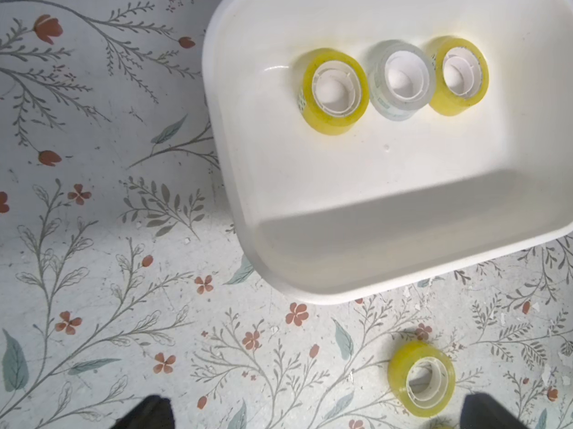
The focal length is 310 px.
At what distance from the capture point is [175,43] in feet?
0.73

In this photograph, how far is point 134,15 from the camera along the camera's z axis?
21.9 centimetres

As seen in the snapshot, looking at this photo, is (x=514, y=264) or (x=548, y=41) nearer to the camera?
(x=548, y=41)

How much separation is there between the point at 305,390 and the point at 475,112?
24.9 cm

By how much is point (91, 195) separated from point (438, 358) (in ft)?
0.86

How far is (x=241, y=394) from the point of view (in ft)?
0.70

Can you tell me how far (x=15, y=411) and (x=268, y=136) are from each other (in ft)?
0.74

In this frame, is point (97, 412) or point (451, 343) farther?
point (451, 343)

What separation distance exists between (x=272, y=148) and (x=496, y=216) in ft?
0.60

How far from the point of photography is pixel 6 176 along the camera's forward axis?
203 mm

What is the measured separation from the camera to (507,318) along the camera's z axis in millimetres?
245

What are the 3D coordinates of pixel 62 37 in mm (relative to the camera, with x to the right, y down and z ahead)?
(-138, -102, 212)

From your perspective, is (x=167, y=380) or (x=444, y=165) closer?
(x=167, y=380)

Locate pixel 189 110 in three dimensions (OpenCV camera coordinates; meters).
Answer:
(-0.064, -0.065, 0.220)

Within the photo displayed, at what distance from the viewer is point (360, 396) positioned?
224mm

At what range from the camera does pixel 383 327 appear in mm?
229

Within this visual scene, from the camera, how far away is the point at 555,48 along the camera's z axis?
8.08 inches

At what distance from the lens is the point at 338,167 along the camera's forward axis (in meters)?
0.23

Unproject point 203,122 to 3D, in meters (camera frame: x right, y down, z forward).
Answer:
(-0.055, -0.058, 0.221)

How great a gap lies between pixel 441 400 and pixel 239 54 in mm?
265

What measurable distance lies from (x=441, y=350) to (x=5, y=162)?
1.068 feet
